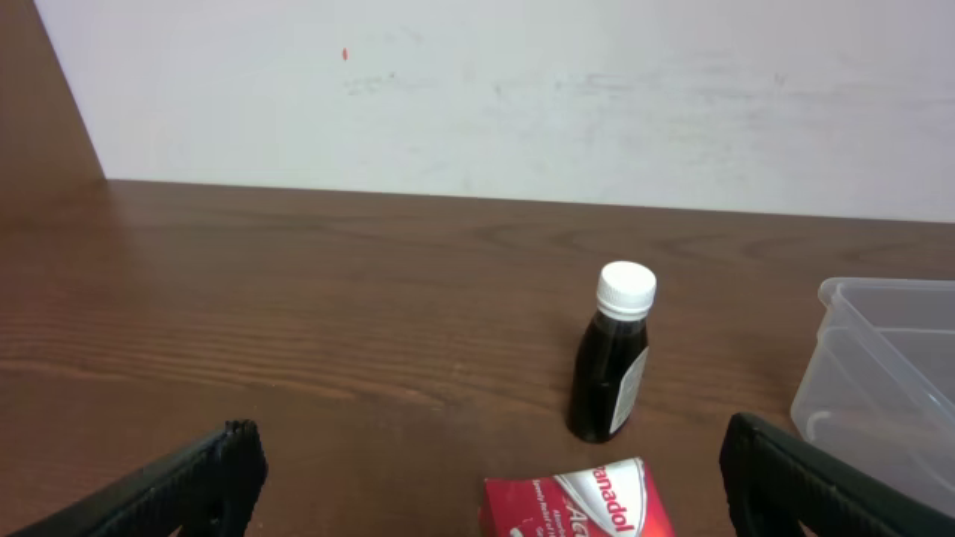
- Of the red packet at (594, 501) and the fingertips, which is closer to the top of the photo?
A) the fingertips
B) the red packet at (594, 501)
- A
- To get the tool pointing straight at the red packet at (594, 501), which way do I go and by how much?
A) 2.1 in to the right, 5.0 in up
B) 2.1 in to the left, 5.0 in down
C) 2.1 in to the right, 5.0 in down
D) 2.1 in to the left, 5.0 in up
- C
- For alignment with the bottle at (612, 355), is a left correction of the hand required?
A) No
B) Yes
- A
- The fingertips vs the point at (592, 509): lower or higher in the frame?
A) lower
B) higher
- B
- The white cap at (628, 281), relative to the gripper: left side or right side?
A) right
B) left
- A
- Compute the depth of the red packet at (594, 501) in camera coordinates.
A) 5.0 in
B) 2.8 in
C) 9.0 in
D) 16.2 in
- C
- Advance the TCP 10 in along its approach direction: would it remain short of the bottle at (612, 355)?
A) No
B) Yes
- A
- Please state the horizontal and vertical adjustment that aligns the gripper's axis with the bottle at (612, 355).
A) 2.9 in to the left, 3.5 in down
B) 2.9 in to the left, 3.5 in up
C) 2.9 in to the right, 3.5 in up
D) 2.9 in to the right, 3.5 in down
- D
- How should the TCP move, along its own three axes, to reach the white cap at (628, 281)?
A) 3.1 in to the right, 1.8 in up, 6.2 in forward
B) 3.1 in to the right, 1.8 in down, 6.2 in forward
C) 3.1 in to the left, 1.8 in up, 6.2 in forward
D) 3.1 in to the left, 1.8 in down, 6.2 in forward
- B
